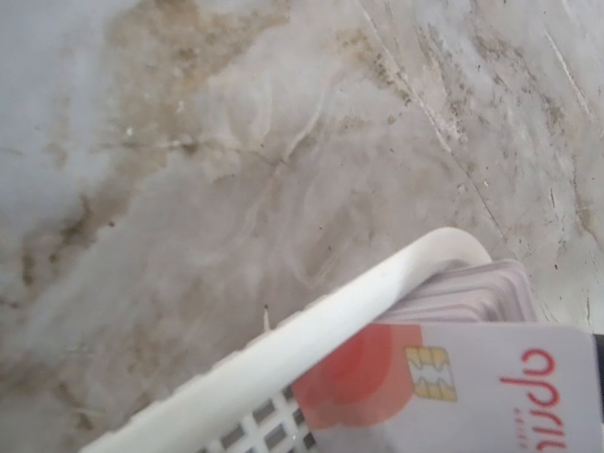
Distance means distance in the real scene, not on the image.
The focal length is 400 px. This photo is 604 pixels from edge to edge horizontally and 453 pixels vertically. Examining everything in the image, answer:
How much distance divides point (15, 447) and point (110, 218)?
44mm

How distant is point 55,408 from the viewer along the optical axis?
0.079m

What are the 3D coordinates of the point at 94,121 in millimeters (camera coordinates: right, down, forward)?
(-43, -20, 92)

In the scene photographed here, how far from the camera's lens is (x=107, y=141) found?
93 mm

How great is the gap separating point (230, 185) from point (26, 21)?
1.89 inches

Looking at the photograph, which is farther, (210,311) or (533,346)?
(210,311)

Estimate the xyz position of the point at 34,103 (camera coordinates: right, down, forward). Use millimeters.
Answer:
(-51, -21, 87)

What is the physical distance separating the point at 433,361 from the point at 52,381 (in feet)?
0.241

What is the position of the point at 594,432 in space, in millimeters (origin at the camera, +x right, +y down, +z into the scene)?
(49, 32, 60)

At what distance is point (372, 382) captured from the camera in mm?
84

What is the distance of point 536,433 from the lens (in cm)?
6.5

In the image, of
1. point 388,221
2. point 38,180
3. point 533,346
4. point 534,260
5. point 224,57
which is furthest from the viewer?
point 534,260

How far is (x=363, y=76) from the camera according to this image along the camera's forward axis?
13.9 cm

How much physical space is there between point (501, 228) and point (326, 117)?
3.94 inches

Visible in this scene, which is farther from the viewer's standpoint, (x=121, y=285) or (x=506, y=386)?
(x=121, y=285)

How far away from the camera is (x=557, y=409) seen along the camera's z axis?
6.2 cm

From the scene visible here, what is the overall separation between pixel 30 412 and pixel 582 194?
0.268 m

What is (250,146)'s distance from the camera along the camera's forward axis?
112 mm

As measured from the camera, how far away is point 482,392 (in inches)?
2.70

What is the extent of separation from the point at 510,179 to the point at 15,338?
0.619 ft

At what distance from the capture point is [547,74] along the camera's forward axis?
21.8 centimetres

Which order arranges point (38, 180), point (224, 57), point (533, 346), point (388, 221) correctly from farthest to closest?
point (388, 221) > point (224, 57) > point (38, 180) > point (533, 346)

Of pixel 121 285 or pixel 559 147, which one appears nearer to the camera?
pixel 121 285
